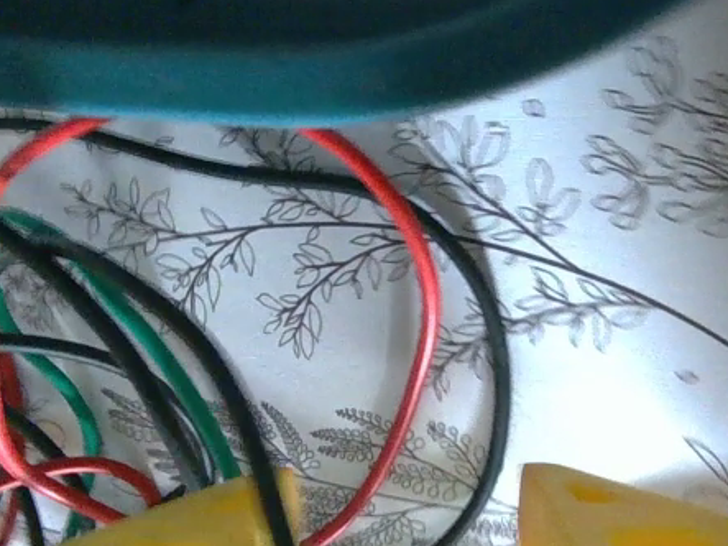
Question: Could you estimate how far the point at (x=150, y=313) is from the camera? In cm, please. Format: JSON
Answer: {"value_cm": 13.3}

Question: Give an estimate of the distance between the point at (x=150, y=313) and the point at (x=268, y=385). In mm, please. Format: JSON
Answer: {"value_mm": 28}

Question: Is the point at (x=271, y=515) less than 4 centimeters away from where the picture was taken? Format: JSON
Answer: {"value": false}

